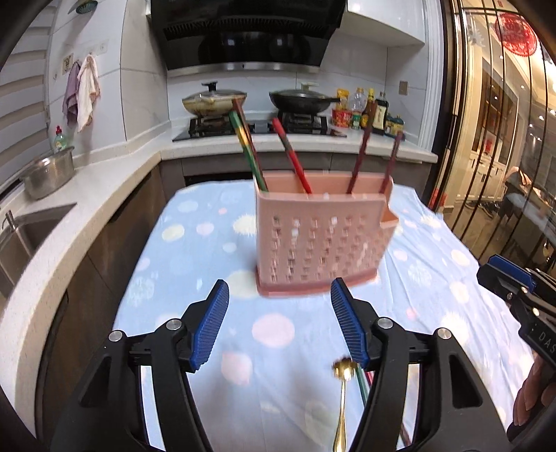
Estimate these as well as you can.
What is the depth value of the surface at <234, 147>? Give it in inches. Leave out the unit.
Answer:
28.7
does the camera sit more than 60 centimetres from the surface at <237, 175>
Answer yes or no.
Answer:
Yes
